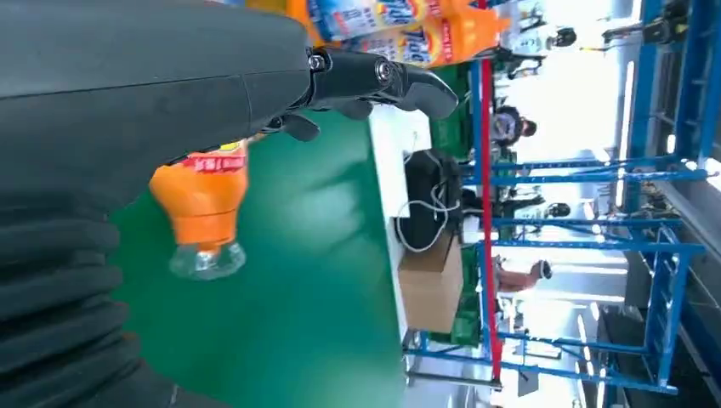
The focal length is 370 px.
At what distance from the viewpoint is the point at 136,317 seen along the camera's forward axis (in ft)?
1.021

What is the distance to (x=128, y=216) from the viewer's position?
0.991 ft

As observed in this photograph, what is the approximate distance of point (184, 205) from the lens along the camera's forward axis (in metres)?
0.300

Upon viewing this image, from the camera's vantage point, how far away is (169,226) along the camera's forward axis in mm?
340

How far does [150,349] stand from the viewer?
324 millimetres

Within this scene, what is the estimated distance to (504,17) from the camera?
1.713 feet
